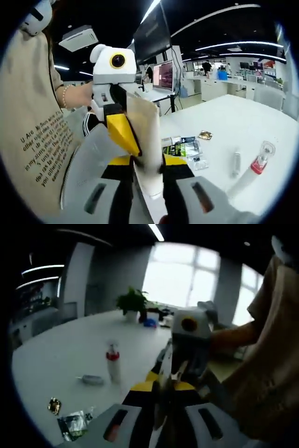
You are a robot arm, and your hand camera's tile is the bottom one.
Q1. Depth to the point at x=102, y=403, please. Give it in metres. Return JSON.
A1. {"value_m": 0.225}

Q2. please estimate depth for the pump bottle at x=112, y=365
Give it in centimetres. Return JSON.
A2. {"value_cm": 27.2}

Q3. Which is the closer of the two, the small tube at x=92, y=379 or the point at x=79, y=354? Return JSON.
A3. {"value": "small tube at x=92, y=379"}

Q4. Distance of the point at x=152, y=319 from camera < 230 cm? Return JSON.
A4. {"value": true}

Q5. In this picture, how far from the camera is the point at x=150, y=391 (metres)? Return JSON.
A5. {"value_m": 0.089}

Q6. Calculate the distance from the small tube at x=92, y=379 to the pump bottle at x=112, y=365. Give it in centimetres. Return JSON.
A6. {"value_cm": 11.5}

